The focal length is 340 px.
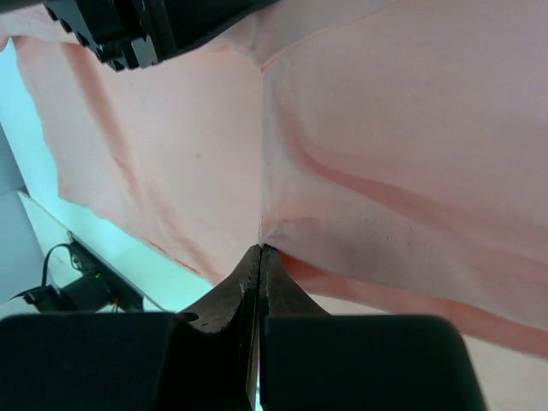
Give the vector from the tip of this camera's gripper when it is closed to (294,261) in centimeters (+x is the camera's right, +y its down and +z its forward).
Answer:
(1.8, 1.5, 6.9)

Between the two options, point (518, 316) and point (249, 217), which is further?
point (249, 217)

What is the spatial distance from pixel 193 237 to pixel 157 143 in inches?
3.68

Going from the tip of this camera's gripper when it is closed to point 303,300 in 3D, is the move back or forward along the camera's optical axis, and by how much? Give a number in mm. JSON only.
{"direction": "back", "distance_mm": 64}

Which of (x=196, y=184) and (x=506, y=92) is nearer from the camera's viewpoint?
(x=506, y=92)

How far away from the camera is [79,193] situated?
460 millimetres

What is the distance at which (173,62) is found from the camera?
0.776 feet

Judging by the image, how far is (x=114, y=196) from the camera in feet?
1.300

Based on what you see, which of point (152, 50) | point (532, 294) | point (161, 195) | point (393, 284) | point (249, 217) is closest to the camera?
point (152, 50)

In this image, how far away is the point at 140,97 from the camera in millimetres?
280

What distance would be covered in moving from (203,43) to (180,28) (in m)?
0.011

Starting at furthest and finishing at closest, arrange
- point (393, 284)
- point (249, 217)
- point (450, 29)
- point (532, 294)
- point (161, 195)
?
1. point (161, 195)
2. point (249, 217)
3. point (393, 284)
4. point (532, 294)
5. point (450, 29)

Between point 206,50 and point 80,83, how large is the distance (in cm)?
18.0

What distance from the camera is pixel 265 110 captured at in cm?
20.4

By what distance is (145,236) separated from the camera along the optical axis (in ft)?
1.279

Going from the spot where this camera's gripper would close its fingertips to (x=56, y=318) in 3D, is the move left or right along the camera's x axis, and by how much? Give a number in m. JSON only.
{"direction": "left", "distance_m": 0.017}

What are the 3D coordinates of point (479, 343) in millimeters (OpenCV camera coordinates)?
(112, 75, 184)

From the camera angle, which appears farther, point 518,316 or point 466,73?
point 518,316

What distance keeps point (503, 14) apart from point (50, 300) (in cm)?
56.3

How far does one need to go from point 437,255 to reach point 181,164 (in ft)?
0.682

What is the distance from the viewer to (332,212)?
19.7cm

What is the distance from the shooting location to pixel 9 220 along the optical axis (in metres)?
0.671

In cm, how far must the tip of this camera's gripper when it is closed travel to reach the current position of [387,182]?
7.6

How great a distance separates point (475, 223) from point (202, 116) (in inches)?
7.27

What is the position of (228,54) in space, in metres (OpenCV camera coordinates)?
(-0.029, -0.093, 0.203)

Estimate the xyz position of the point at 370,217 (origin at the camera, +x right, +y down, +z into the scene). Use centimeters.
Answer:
(5.2, 0.5, 18.6)

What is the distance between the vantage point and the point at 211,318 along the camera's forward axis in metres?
0.072
